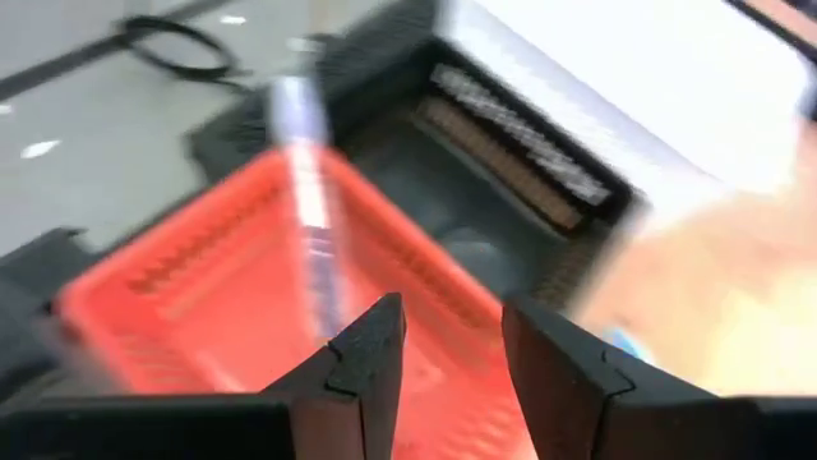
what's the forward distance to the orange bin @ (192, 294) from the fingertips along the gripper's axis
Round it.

7 cm in the pointing direction.

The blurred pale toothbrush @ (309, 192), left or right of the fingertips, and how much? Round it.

Best guess: 5 cm left.

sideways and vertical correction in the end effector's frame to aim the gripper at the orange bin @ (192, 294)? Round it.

It's 11 cm left and 3 cm down.

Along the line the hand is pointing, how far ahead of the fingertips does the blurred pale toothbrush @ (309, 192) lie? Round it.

Still 7 cm.

